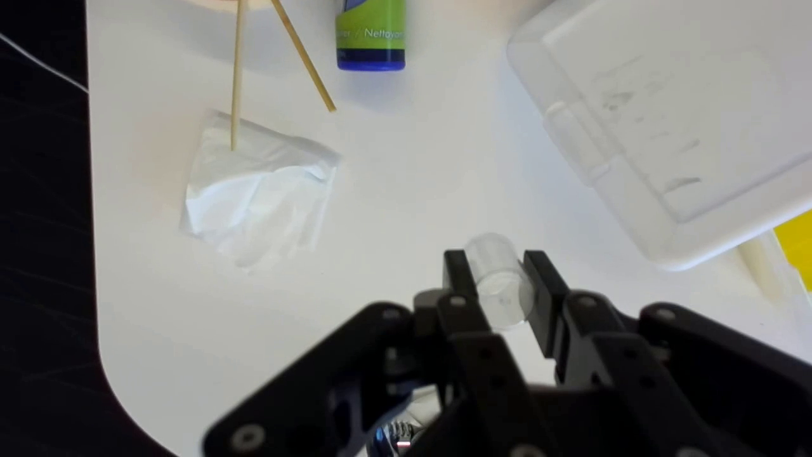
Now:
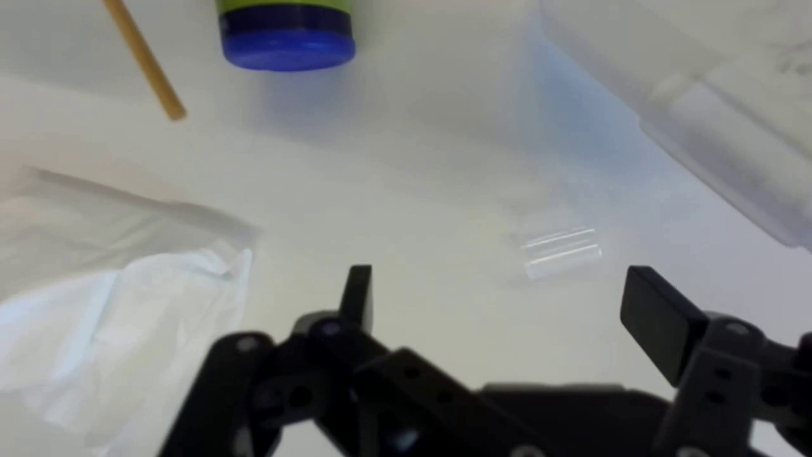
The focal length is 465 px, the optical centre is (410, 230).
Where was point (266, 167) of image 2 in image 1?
[347, 123]
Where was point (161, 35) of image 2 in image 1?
[296, 45]
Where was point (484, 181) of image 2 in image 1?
[465, 141]
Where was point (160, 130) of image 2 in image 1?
[291, 97]
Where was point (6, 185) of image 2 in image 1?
[201, 119]
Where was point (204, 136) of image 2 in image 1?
[315, 103]
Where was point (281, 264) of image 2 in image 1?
[350, 176]
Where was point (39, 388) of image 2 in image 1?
[217, 232]
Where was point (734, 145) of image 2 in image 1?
[574, 140]
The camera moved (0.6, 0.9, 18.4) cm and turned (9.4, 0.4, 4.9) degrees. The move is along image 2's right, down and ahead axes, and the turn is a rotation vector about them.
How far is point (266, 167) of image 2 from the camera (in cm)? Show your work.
In image 1: (347, 123)
Lens distortion: small
With the camera's turn undone = (347, 123) rotated by (-9.4, -0.4, -4.9) degrees = (340, 207)
Disparity in x = 340 - 266 = 74 px
Pixels from centre = 340 - 410 = -70 px
Depth = (focal length * move right - pixels from centre * move ahead) / disparity = (465 * 0.6 - (-70) * 18.4) / 74 = (279 - (-1288)) / 74 = 1567 / 74 = 21.2 cm
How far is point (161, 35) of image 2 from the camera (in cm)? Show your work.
In image 1: (296, 45)
Lens distortion: small
With the camera's turn undone = (296, 45) rotated by (-9.4, -0.4, -4.9) degrees = (287, 138)
Disparity in x = 287 - 161 = 126 px
Pixels from centre = 287 - 410 = -123 px
Depth = (focal length * move right - pixels from centre * move ahead) / disparity = (465 * 0.6 - (-123) * 18.4) / 126 = (279 - (-2263.2)) / 126 = 2542.2 / 126 = 20.2 cm
